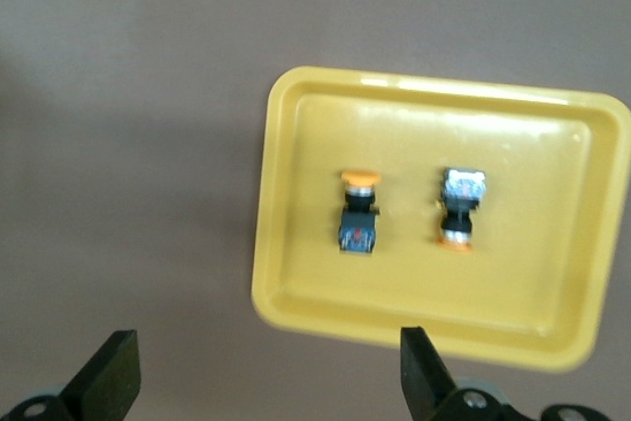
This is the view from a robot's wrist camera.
> What's the horizontal offset of the yellow tray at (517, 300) from the tool tip in this view?
Options: right: 23.5 centimeters | left: 23.5 centimeters
right: 23.5 centimeters
> Still short of the yellow tray after the jaws advance 70 centimeters straight ahead?
Options: Yes | No
No
